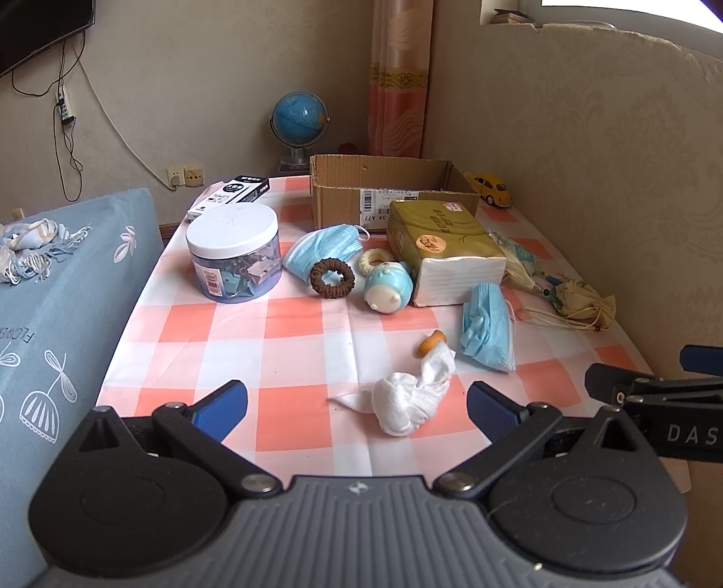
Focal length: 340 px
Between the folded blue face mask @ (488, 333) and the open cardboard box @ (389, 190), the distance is 0.226 m.
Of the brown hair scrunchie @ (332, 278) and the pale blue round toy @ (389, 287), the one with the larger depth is the brown hair scrunchie.
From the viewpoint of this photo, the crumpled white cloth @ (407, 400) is 0.221 m away.
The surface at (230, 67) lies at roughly 1.009 m from the camera.
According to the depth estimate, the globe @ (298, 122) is 1.049 m from the camera.
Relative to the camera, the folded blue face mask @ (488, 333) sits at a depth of 0.270 m.
